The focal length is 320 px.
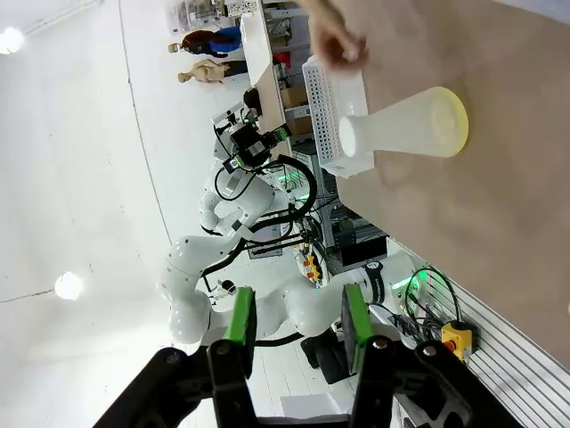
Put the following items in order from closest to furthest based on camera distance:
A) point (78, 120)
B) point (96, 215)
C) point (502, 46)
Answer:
point (502, 46) → point (78, 120) → point (96, 215)

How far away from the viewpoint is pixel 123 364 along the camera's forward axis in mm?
3337

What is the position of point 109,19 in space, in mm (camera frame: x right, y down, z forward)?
(-2322, -2569, 3160)

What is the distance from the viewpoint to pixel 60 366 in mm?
3184

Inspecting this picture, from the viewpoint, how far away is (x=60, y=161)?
353.0cm

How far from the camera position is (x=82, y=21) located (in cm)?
306.1

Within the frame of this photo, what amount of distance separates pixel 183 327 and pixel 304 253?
69.16 inches

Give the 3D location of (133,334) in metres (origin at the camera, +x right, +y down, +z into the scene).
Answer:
(-2.073, 1.573, 3.781)

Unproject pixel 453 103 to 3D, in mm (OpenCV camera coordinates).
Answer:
(226, -155, 382)

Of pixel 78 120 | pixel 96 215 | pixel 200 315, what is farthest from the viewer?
pixel 96 215

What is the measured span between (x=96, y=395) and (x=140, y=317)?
1365 millimetres

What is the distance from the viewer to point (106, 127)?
3.58 metres

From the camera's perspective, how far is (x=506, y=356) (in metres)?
0.54

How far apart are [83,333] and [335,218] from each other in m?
4.04

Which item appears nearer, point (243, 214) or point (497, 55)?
point (497, 55)

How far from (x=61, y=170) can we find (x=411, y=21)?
453.3 centimetres

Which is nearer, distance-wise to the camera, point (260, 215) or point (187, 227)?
point (260, 215)

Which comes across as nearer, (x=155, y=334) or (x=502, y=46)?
(x=502, y=46)

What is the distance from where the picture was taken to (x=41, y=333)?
3.69 meters

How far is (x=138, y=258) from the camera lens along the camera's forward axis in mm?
4191

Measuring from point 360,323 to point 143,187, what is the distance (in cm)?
431.0

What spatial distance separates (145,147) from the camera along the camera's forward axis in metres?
3.80

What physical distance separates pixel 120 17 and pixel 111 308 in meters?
4.12
